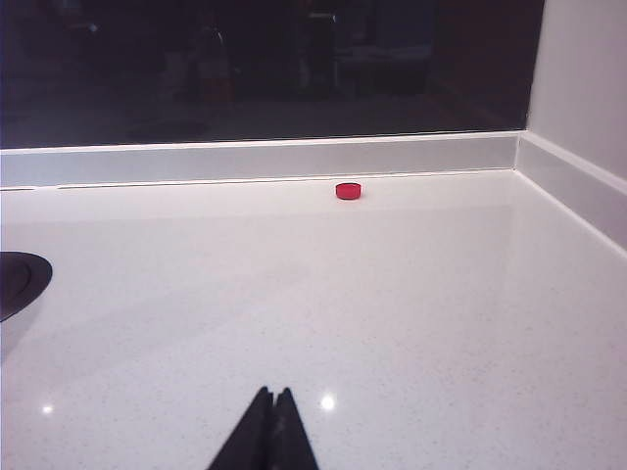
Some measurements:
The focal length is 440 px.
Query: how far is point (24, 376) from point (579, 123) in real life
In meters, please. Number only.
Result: 0.575
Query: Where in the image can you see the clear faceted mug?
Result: No clear faceted mug visible.
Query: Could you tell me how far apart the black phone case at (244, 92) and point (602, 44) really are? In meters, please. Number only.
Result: No black phone case in view.
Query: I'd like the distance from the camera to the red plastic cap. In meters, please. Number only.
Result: 0.565
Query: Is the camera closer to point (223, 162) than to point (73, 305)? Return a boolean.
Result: False
